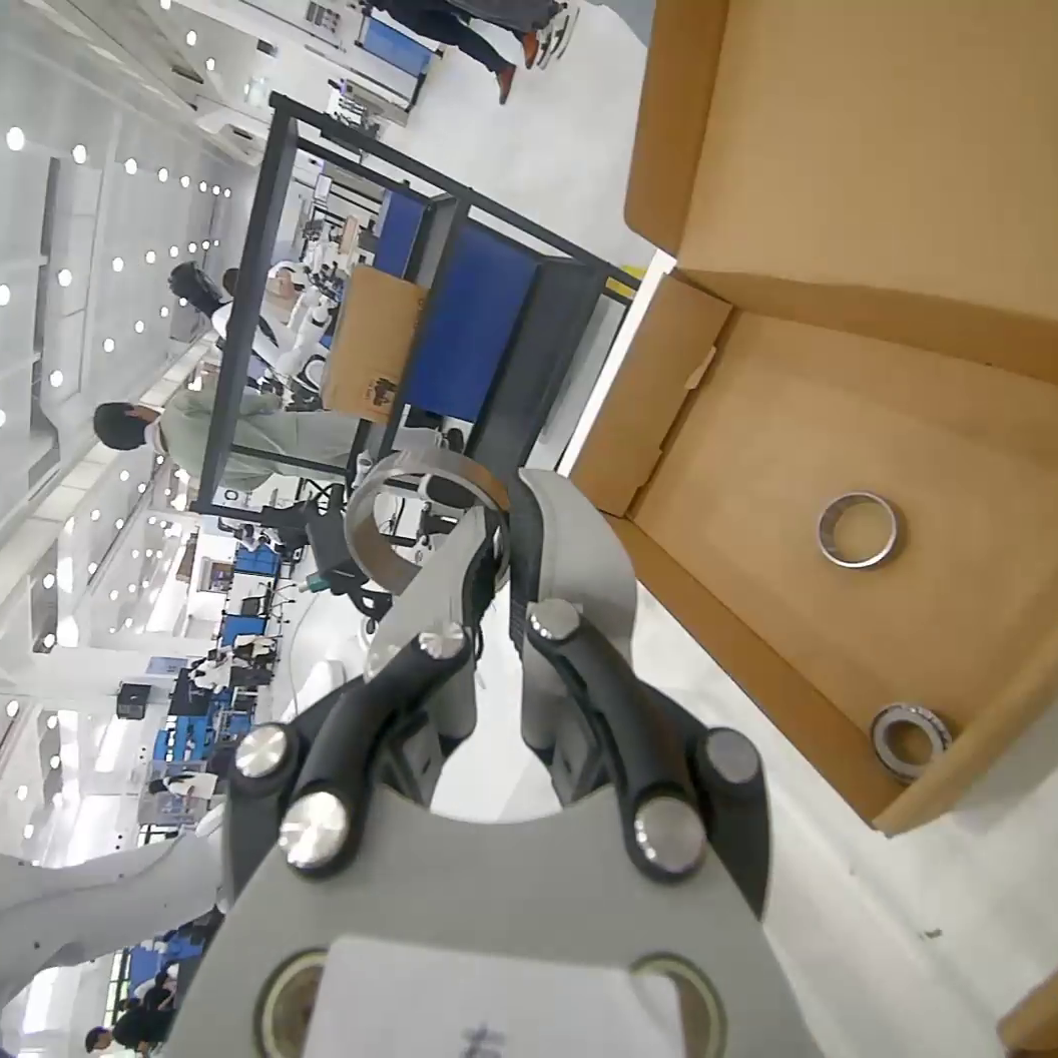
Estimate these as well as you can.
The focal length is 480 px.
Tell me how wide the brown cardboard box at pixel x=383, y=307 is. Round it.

That'd be about 16 centimetres.

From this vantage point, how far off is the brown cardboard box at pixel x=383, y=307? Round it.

It's about 102 centimetres away.

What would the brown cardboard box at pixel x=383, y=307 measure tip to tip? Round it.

About 31 centimetres.

